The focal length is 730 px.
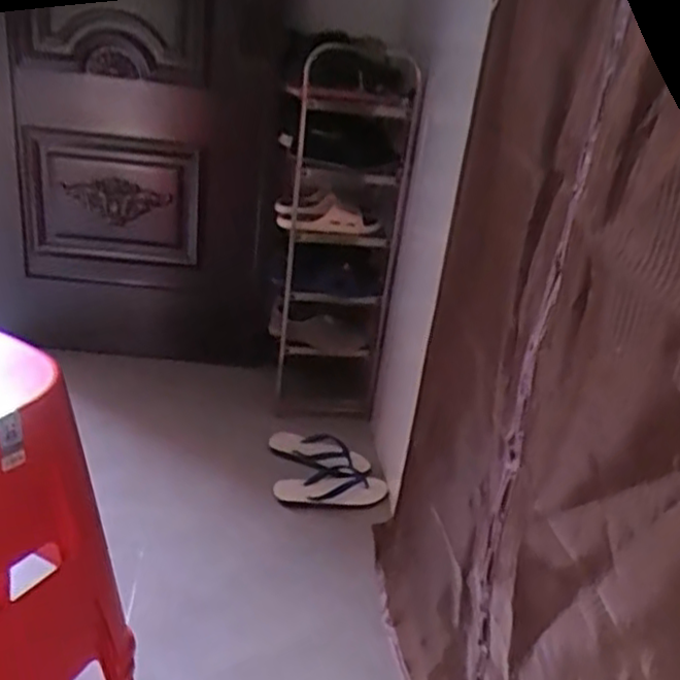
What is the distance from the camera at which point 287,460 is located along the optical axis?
1726 millimetres

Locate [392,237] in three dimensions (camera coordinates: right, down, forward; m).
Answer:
(0.126, -0.249, 1.775)

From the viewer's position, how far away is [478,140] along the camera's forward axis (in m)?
1.141

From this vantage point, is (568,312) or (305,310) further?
(305,310)

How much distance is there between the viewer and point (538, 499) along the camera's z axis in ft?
2.598

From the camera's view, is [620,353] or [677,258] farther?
[620,353]

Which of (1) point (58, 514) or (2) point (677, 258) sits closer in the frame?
(2) point (677, 258)

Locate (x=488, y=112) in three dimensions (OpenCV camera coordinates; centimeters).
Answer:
(22.4, -34.2, 109.8)

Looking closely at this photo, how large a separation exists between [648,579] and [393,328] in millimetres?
1329

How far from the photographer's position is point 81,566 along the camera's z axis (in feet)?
3.181

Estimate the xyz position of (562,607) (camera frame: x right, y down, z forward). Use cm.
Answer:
(22.7, 27.4, 74.7)

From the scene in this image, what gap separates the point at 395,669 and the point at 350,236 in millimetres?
1003

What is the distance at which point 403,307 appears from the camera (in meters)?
1.853

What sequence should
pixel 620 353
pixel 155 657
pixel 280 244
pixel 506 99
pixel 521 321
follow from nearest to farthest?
1. pixel 620 353
2. pixel 521 321
3. pixel 506 99
4. pixel 155 657
5. pixel 280 244

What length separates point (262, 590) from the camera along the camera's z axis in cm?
141.5

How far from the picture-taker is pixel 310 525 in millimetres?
1588

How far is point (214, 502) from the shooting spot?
1.599 metres

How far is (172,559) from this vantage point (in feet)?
4.735

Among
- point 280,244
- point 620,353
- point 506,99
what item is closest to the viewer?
point 620,353

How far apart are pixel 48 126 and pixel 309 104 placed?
0.799m

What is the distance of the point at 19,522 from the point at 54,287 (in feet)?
4.420

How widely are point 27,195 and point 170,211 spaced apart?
0.420m

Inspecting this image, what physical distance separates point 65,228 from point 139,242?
7.90 inches
